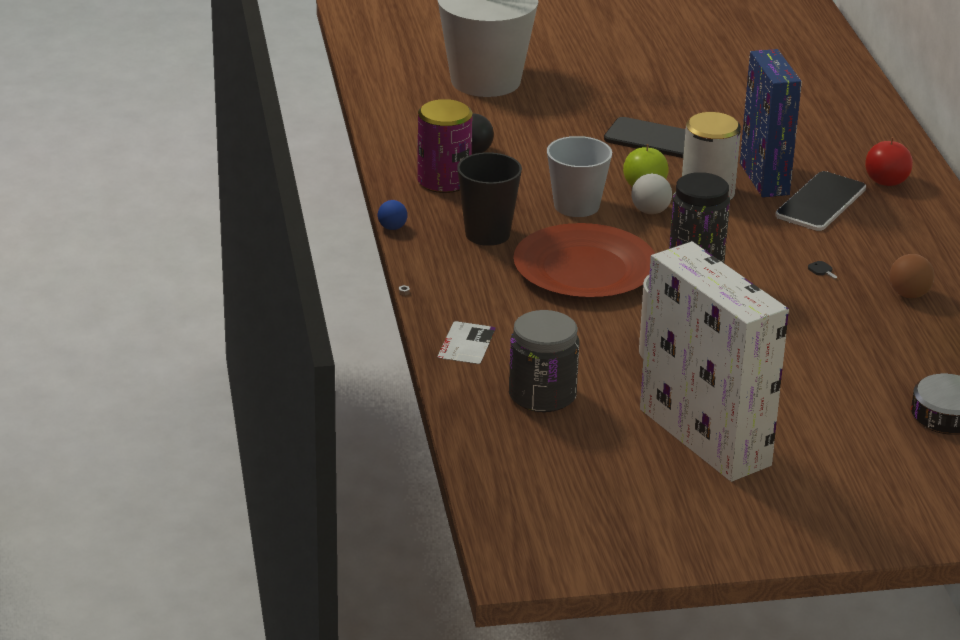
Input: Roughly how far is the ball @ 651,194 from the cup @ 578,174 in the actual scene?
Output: ~0.10 meters
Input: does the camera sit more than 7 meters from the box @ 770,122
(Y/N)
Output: N
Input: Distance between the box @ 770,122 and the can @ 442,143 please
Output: ~0.44 meters
